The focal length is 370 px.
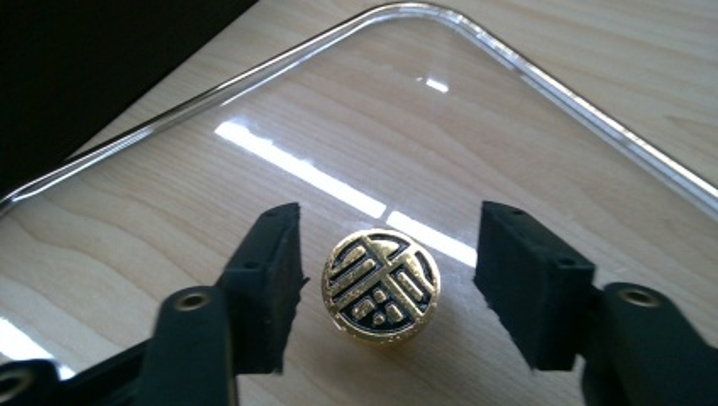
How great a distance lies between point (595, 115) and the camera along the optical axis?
163 mm

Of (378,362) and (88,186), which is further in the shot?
(88,186)

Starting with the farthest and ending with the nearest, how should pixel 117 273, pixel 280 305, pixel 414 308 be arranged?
1. pixel 117 273
2. pixel 414 308
3. pixel 280 305

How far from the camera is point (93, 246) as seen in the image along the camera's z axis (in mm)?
142

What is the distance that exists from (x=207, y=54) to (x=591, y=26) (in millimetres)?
204

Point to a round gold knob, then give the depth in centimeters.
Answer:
(381, 285), 11.4 centimeters

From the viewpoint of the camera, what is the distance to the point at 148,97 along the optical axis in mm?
180

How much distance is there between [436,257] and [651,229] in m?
0.08

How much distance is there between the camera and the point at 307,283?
132 mm

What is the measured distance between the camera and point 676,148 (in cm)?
15.4

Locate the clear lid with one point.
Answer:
[527,153]

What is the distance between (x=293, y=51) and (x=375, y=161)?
8.2 cm

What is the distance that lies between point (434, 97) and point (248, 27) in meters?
0.11

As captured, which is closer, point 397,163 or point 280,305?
point 280,305

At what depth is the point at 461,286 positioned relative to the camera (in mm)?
130

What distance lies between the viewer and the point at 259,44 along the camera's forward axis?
0.643 ft

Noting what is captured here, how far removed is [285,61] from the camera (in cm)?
18.8

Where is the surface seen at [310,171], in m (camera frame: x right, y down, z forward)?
(-0.020, -0.013, 0.155)

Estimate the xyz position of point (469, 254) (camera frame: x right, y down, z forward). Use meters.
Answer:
(0.041, 0.019, 0.135)
